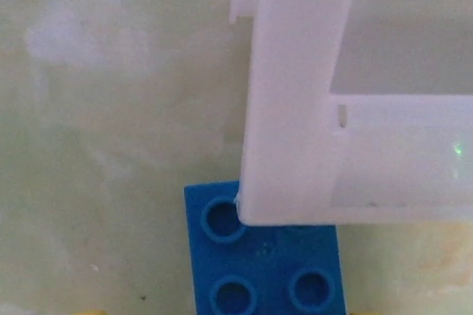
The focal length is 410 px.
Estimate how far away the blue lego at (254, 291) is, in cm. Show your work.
True size ≈ 3.1 cm
Endpoints: (196, 298), (341, 283)
Size in the image = sqrt((341 - 196)^2 + (298 - 283)^2) = 146 px
Distance = focal length * true size / size in the image = 410 * 3.1 / 146 = 8.7 cm
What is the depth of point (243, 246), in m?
0.086
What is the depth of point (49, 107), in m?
0.106
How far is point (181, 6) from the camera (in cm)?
10.9
